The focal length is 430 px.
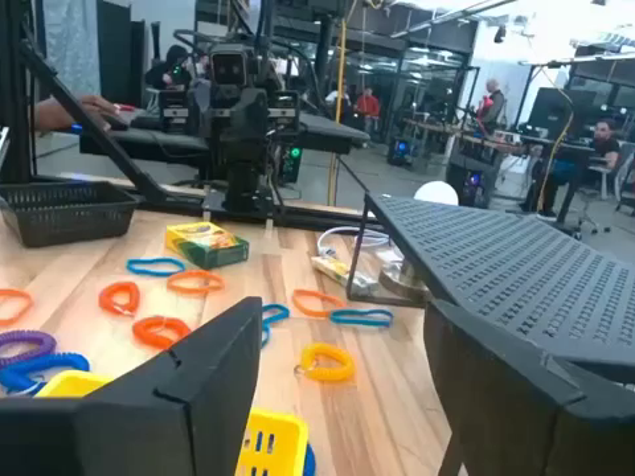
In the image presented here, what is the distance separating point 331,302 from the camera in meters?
0.51

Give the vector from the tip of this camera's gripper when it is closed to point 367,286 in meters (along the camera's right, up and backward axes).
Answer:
(0.055, -0.044, -0.447)

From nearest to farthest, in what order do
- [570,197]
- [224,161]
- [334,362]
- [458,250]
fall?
1. [458,250]
2. [334,362]
3. [224,161]
4. [570,197]

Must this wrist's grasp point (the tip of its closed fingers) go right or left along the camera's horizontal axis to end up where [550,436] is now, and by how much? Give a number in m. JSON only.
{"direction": "right", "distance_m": 0.023}

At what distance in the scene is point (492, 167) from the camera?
12.063 ft

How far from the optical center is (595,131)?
422.0 centimetres

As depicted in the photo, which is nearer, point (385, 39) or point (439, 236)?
point (439, 236)

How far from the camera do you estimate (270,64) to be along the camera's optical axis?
59.7cm

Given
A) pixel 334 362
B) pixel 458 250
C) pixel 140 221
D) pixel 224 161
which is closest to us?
pixel 458 250

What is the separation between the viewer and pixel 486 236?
0.38 meters

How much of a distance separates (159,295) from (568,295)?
1.235 feet

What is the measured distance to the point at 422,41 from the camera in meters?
4.10

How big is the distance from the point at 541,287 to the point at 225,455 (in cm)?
27.0

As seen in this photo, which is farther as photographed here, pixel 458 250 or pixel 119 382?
pixel 458 250

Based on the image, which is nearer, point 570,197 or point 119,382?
point 119,382

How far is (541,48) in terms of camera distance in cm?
414.4

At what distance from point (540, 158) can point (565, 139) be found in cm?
45.0

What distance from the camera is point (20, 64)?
0.63 metres

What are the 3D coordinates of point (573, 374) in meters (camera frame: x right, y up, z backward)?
(0.040, -0.021, -0.067)

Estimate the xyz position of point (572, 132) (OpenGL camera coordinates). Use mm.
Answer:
(2522, 1042, -4240)

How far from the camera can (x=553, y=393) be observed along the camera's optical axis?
0.06 meters

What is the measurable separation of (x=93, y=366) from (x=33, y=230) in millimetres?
266

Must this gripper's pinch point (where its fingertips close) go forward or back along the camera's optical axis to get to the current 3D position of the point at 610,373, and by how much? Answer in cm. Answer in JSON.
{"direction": "forward", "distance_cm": 10.3}

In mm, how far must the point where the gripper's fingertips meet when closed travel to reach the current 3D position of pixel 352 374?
295

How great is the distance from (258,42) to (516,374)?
2.071 ft

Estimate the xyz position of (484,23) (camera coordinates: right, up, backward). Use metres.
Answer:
(1.585, 2.038, -4.053)

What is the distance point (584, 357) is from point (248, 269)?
40.5 cm
